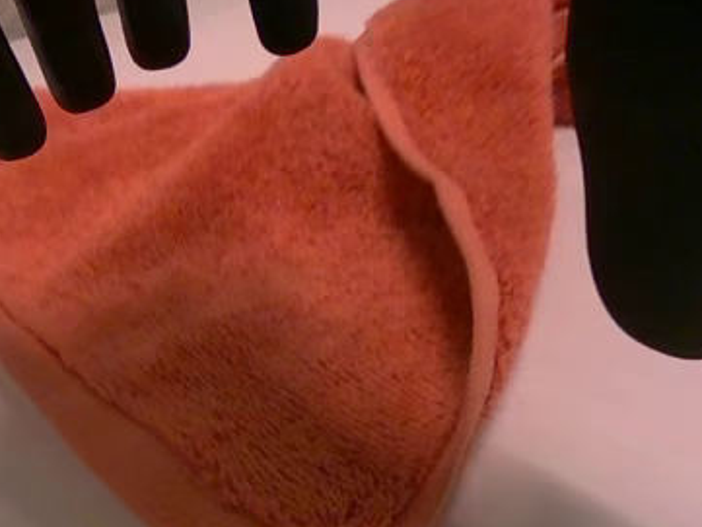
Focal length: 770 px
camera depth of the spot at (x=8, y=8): 636 mm.
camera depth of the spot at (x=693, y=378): 174 mm.
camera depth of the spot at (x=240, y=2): 623 mm.
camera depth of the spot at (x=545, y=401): 173 mm.
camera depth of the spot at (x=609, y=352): 185 mm.
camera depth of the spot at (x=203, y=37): 512 mm.
